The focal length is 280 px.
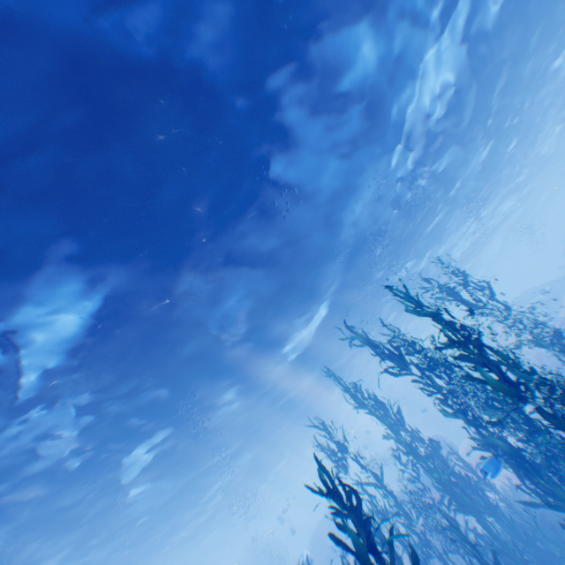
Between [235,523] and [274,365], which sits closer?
[274,365]

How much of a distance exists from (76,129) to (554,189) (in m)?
34.6

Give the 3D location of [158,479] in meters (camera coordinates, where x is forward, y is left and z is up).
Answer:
(16.52, 7.25, -11.54)

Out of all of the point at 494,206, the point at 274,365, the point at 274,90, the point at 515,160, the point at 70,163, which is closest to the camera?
the point at 70,163

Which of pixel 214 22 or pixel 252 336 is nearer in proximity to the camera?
pixel 214 22

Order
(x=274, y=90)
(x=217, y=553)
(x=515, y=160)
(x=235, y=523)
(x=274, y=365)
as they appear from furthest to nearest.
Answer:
(x=217, y=553) → (x=235, y=523) → (x=515, y=160) → (x=274, y=365) → (x=274, y=90)

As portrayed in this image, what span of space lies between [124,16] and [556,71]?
26.1 meters

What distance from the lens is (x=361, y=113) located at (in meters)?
9.93

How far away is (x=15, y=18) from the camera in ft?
14.3

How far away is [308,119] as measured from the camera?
871 cm

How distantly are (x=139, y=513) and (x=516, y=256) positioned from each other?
80.9m

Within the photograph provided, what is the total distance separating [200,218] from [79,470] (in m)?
11.7

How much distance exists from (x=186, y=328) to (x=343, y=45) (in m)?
10.4

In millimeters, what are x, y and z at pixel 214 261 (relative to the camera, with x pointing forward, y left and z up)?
(9656, 2308, 709)

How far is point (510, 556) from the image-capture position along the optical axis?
26.5 feet

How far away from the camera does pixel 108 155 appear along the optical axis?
20.0ft

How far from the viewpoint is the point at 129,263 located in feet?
25.5

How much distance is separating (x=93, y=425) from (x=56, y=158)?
31.6ft

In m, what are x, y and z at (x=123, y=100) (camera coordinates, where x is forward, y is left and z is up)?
(5.71, 3.22, 3.69)

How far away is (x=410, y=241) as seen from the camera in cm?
1952

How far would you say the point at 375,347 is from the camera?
345 inches

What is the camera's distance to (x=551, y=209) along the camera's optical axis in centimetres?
5534

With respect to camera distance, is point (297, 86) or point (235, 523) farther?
point (235, 523)
